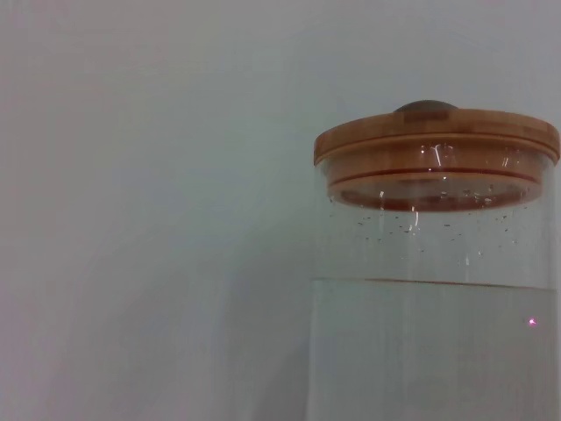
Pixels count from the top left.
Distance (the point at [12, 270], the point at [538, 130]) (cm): 37.6
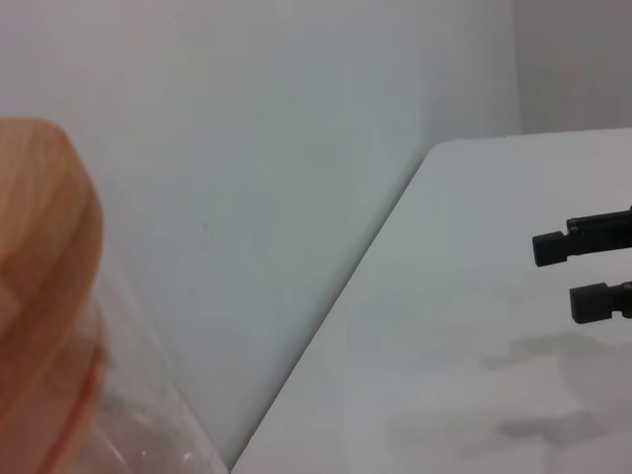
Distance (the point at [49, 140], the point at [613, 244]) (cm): 33.0
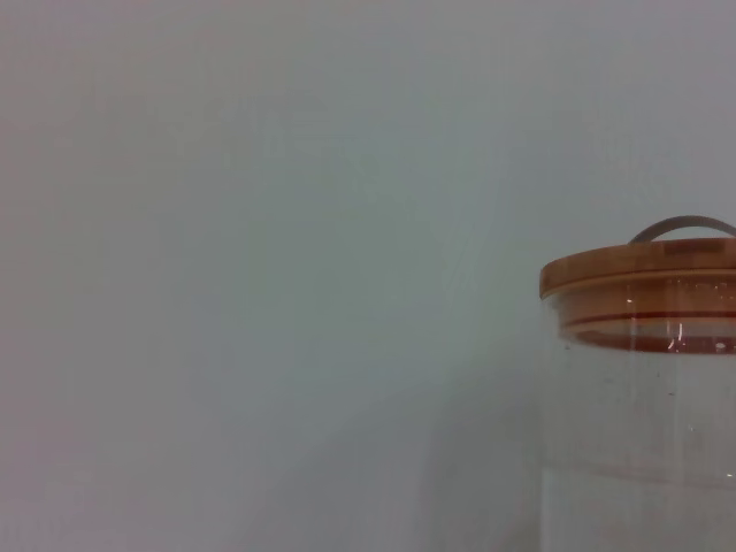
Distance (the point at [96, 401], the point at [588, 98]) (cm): 40.4
